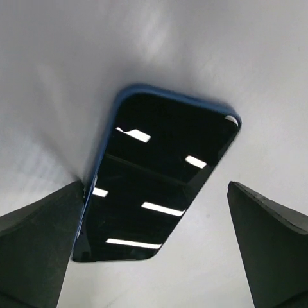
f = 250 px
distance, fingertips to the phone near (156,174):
8 mm
